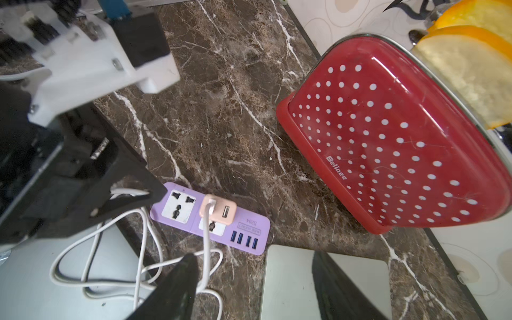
lateral move to align with the purple power strip at 246,235 (millimeters) = left 14
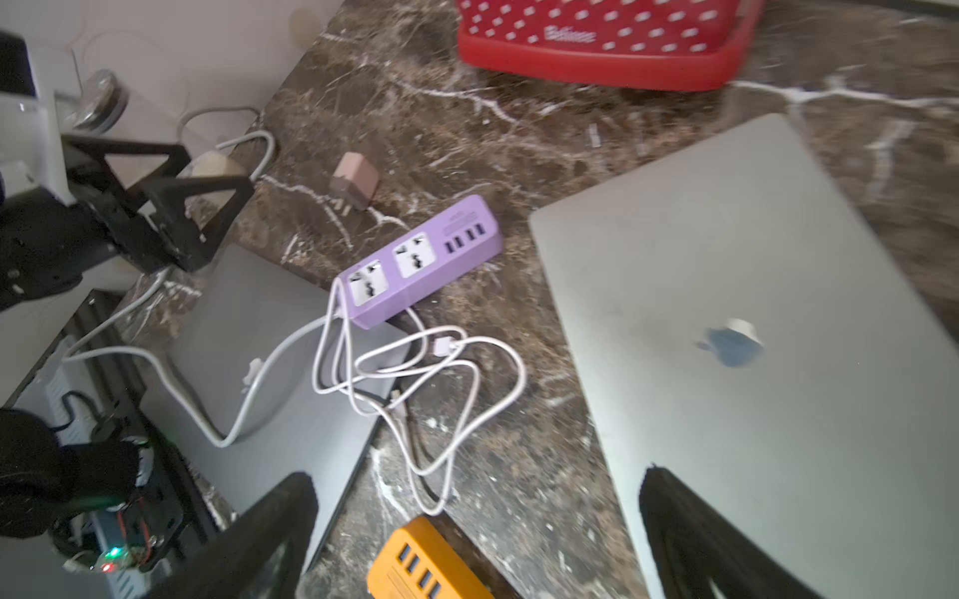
lateral move to align with the silver laptop at 767,360 (millimeters) = right 192
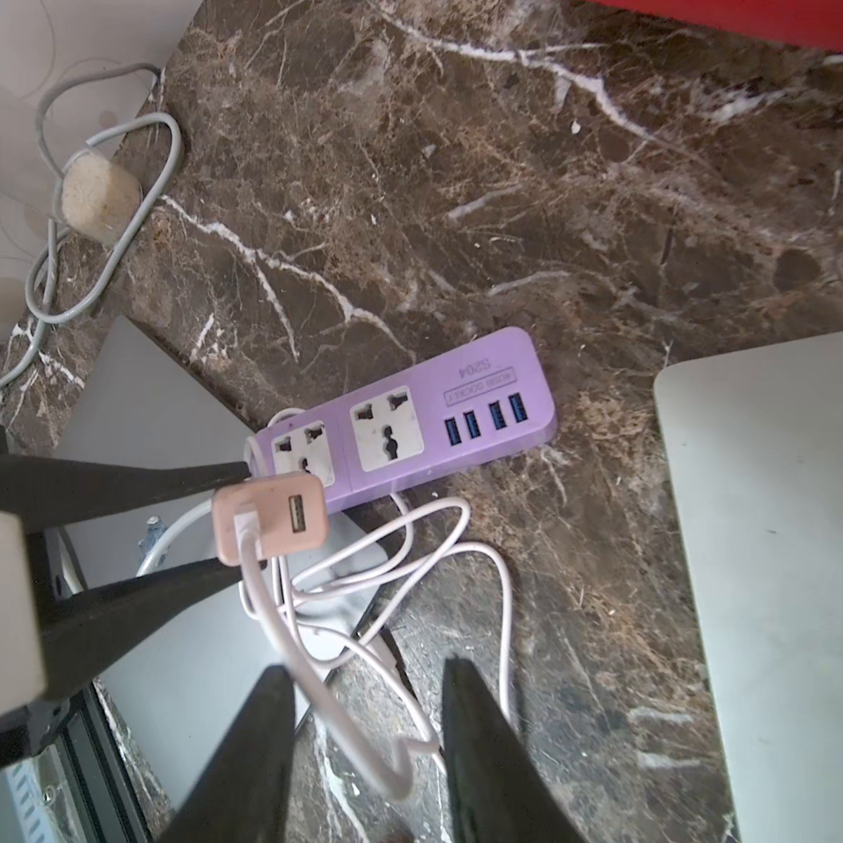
lateral move to align with the purple power strip at 461,411 (millimeters) = right 43
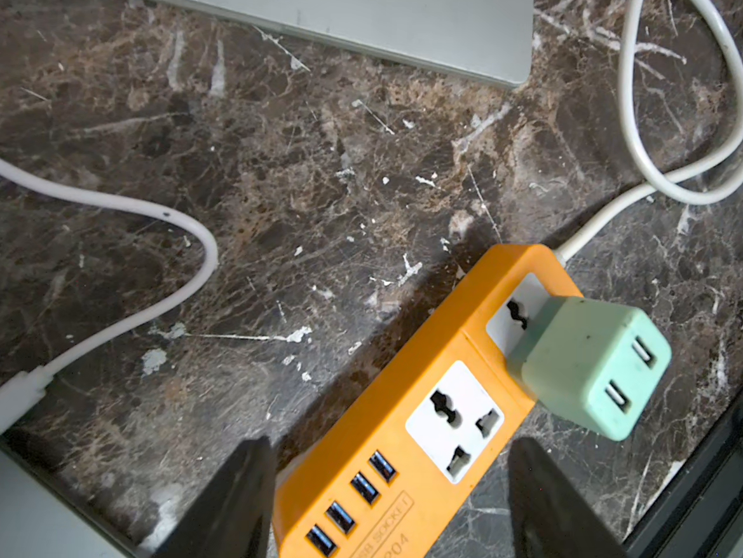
lateral move to align with the orange power strip at 381,484 (millimeters) = left 2
